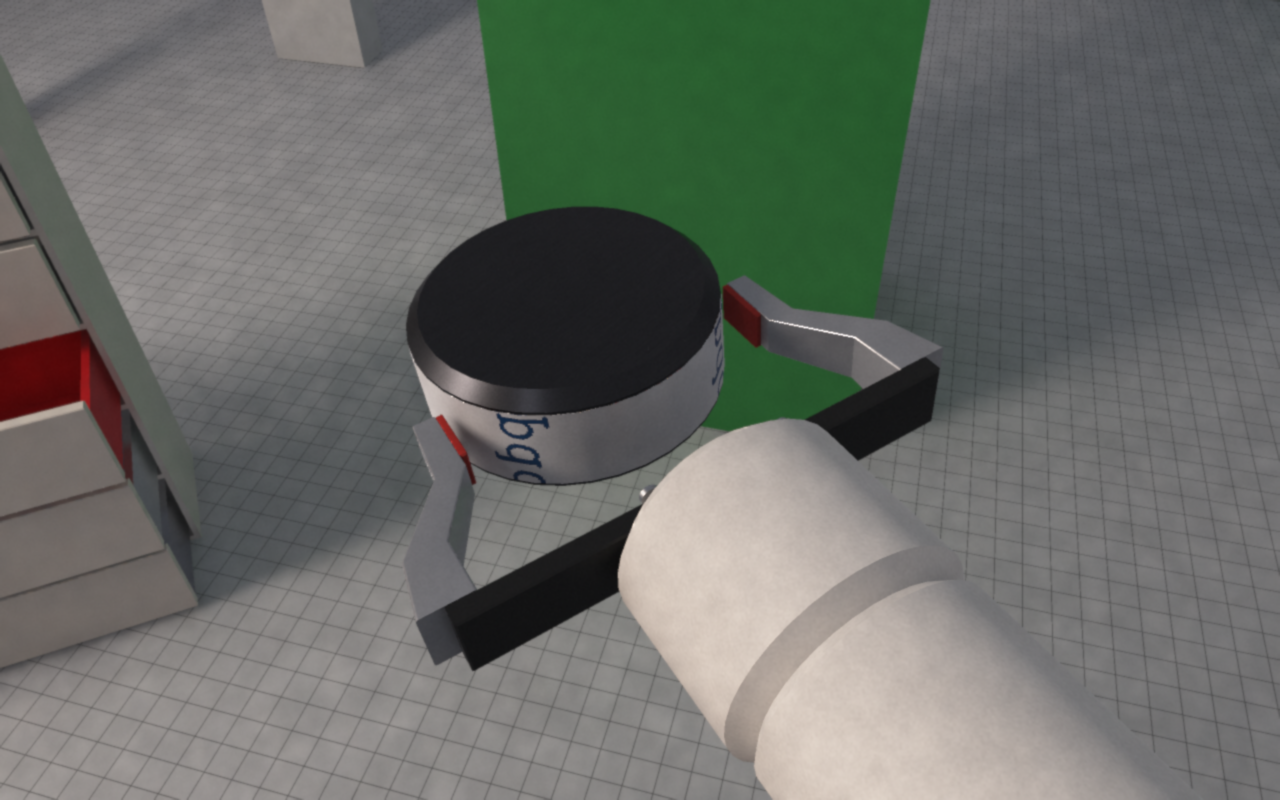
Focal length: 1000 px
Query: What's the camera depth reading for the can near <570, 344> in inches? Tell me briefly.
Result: About 9.8 in from the camera.
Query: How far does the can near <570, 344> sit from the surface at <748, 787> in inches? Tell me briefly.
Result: Best guess: 32.5 in.
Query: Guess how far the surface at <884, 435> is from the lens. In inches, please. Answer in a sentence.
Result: That's 9.7 in.
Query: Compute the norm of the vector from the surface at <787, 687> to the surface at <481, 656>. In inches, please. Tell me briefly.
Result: 2.8 in
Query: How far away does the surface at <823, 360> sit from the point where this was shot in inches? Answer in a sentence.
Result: I'd say 10.5 in.
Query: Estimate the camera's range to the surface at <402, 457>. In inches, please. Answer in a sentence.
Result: That's 51.0 in.
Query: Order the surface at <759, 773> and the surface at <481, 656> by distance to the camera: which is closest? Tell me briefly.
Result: The surface at <759, 773>, I think.
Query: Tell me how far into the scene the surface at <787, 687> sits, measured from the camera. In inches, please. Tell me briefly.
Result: 6.9 in from the camera.
